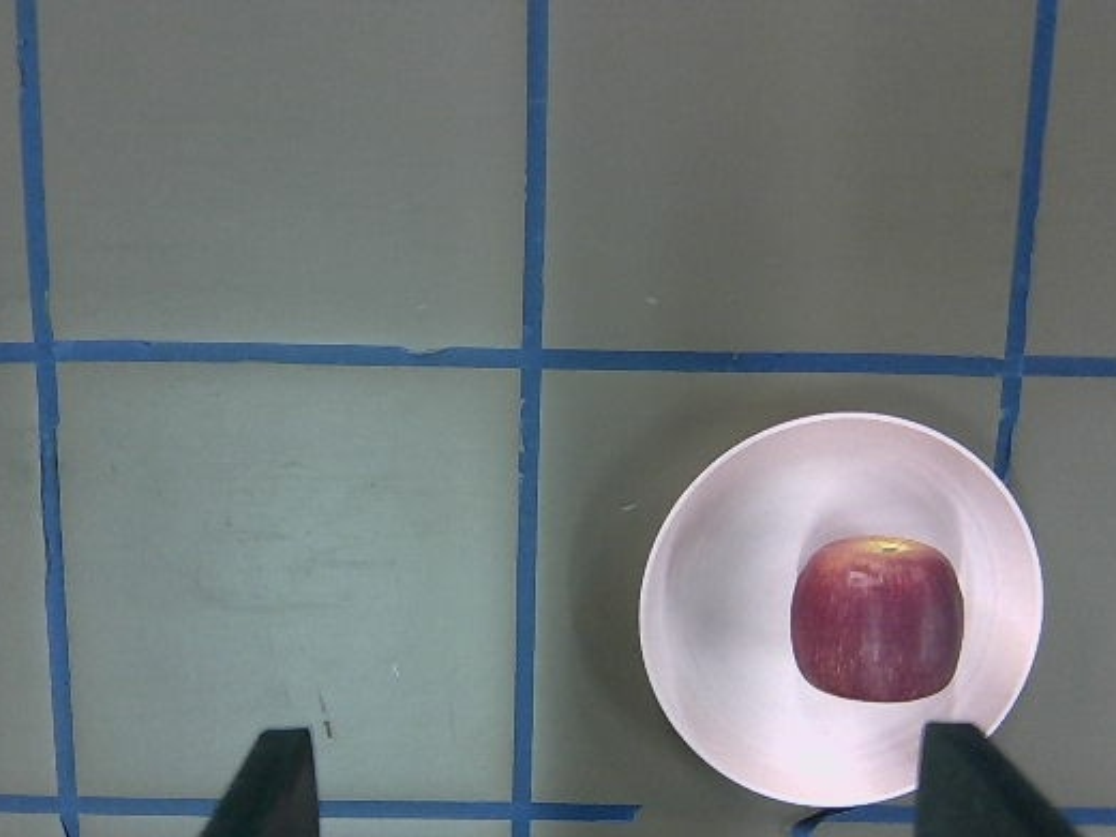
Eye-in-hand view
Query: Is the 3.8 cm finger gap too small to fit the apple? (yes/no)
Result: yes
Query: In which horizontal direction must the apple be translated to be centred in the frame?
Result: left
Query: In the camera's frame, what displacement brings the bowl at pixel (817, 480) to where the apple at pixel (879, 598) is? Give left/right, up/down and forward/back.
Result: 1.0 cm right, 5.4 cm down, 6.4 cm back
